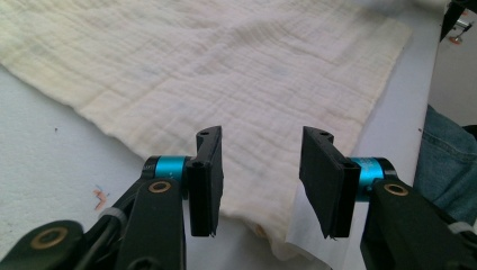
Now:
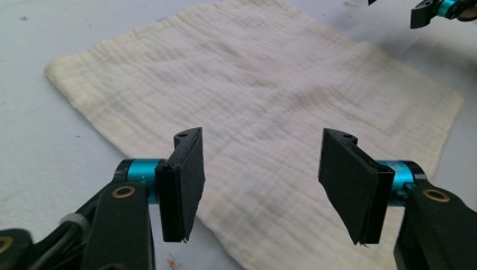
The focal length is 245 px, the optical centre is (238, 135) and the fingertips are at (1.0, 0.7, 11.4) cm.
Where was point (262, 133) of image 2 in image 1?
[202, 68]
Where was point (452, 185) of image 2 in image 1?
[400, 110]
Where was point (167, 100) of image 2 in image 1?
[97, 44]
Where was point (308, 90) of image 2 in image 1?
[251, 25]
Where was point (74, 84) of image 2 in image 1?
out of view
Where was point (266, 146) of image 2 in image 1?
[205, 80]
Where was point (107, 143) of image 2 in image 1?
[27, 87]
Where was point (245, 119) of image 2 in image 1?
[184, 57]
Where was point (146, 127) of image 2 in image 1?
[72, 69]
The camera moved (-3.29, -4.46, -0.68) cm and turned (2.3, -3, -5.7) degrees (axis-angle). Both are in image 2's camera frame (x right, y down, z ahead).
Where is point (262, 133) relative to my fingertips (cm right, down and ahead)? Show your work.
Match in image 1: (202, 68)
Lens distortion: small
With the camera's turn undone = (202, 68) rotated by (-2.3, 3, 5.7) degrees = (222, 76)
Disparity in y = 76 - 133 = -57 px
Pixels from centre = 76 - 135 = -59 px
Depth = (focal length · move down - pixels from centre · move ahead) / disparity = (245 · (-4.46) - (-59) · (-0.68)) / (-57) = (-1092.7 - 40.12) / (-57) = -1132.82 / (-57) = 19.9 cm
Right of the camera = (x - centre x) · depth / focal length = (262 - 238) · 19.9 / 245 = 1.9 cm
Down from the camera = (y - centre y) · depth / focal length = (133 - 135) · 19.9 / 245 = -0.2 cm
Offset = (right, down, depth) - fingertips = (1.9, -0.2, 19.9) - (1.0, 0.7, 11.4) = (0.9, -0.9, 8.5) cm
Between the fingers? no
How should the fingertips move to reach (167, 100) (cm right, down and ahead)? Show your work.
Match in image 1: (97, 44)
Lens distortion: small
With the camera's turn undone = (97, 44) rotated by (-2.3, 3, 5.7) degrees = (124, 45)
Disparity in y = 45 - 100 = -55 px
Pixels from centre = 45 - 135 = -90 px
Depth = (focal length · move down - pixels from centre · move ahead) / disparity = (245 · (-4.46) - (-90) · (-0.68)) / (-55) = (-1092.7 - 61.2) / (-55) = -1153.9 / (-55) = 21.0 cm
Right of the camera = (x - centre x) · depth / focal length = (167 - 238) · 21.0 / 245 = -6.1 cm
Down from the camera = (y - centre y) · depth / focal length = (100 - 135) · 21.0 / 245 = -3.0 cm
Offset = (right, down, depth) - fingertips = (-6.1, -3.0, 21.0) - (1.0, 0.7, 11.4) = (-7.1, -3.7, 9.6) cm
Between the fingers? no
